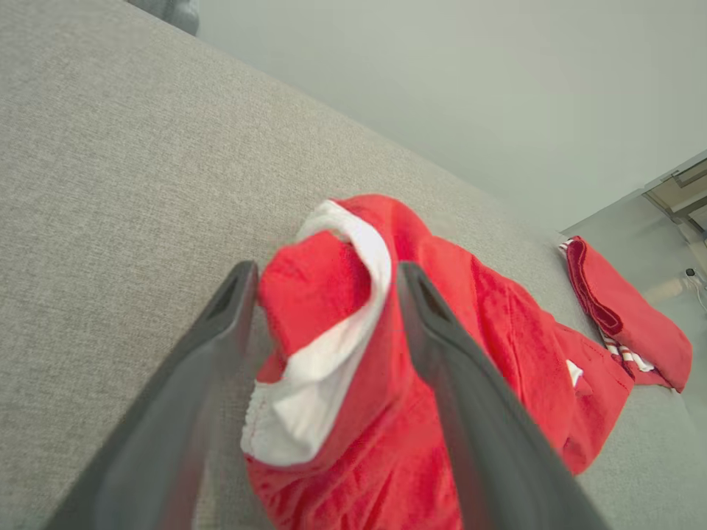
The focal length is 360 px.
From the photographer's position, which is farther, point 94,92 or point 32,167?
point 94,92

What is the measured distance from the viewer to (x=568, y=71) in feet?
1.879

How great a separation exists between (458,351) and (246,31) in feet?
1.940

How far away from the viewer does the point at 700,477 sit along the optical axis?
40.9 cm

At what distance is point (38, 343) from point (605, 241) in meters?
2.653

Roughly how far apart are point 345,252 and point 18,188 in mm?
145

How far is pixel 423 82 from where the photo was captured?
579 mm

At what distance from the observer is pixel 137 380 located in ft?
0.426

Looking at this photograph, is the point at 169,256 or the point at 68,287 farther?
the point at 169,256

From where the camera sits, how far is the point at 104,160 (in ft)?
0.529

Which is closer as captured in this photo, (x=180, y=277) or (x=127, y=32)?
(x=180, y=277)

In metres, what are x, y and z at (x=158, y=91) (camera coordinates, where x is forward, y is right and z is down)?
(0.205, -0.121, -0.108)

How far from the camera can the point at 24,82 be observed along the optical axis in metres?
0.155

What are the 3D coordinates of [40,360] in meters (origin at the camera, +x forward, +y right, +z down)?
(0.114, -0.111, 0.035)

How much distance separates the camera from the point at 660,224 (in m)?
3.371

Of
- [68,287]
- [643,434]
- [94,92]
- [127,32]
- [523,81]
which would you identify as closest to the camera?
[68,287]

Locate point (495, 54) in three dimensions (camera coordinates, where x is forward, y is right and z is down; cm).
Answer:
(54.9, 21.4, -31.9)

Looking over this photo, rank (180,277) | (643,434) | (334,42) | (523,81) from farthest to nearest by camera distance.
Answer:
1. (523,81)
2. (334,42)
3. (643,434)
4. (180,277)

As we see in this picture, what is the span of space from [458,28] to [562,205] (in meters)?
0.471

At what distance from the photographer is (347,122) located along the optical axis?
33.4cm

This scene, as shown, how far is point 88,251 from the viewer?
13.8 centimetres

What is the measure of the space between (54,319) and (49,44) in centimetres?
16.8

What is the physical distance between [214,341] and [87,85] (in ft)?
0.642
